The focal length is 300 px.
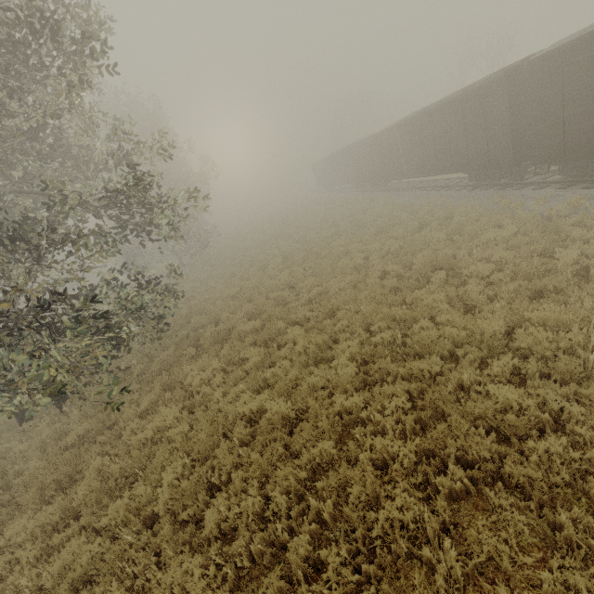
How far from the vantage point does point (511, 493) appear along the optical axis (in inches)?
161

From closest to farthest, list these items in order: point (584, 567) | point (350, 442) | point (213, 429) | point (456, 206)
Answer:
point (584, 567) → point (350, 442) → point (213, 429) → point (456, 206)

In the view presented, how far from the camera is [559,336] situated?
18.4ft

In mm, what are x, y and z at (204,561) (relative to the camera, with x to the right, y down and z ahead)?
(-1391, 3976, 4473)

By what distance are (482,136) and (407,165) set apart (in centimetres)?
711

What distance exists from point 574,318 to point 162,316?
12.5 m

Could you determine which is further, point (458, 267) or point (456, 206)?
point (456, 206)

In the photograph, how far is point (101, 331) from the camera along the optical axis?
922 cm

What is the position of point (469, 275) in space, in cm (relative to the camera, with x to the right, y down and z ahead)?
(514, -65, 886)

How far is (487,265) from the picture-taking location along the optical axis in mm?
8531

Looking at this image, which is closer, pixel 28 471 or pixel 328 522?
pixel 328 522

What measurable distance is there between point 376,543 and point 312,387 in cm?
335

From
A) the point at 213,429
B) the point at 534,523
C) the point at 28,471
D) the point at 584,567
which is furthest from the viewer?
the point at 28,471

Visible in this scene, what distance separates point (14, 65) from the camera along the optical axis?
6.72m

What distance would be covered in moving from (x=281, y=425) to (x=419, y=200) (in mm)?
18506

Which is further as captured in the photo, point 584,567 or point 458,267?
point 458,267

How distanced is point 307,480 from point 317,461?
0.50 metres

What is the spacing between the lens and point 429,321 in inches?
296

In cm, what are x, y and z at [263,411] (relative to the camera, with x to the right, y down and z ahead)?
(-81, 273, 707)

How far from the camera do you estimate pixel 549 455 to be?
397 cm

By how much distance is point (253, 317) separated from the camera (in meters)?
12.5

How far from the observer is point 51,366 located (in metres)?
6.21

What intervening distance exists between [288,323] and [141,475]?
6.18 meters
